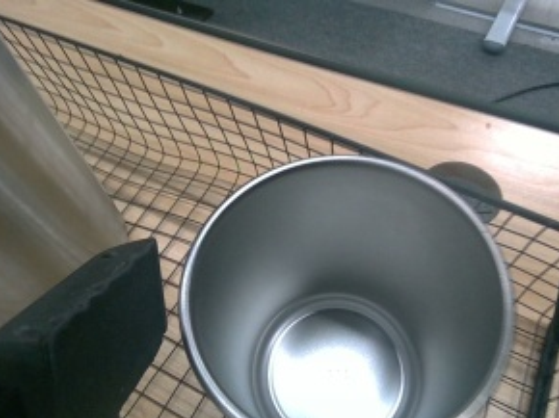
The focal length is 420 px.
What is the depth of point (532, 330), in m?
0.207
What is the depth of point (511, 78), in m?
1.298
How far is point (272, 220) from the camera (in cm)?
11.5
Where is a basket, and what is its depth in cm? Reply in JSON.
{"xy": [176, 141], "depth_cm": 27.7}
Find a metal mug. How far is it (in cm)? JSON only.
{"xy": [346, 293], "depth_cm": 14.7}
